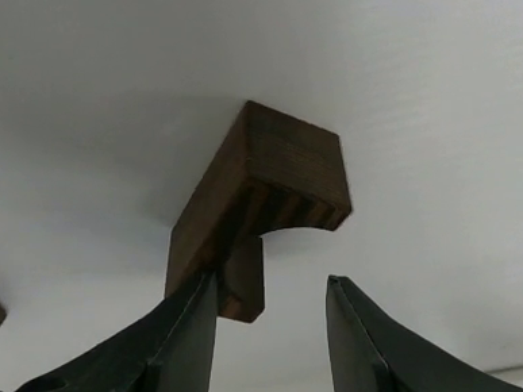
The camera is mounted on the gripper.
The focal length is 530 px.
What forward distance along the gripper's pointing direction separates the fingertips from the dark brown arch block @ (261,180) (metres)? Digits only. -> 0.007
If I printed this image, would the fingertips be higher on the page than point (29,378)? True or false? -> True.
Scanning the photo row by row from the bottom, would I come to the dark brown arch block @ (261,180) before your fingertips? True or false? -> False.
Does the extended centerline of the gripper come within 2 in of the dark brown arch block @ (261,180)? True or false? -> True.
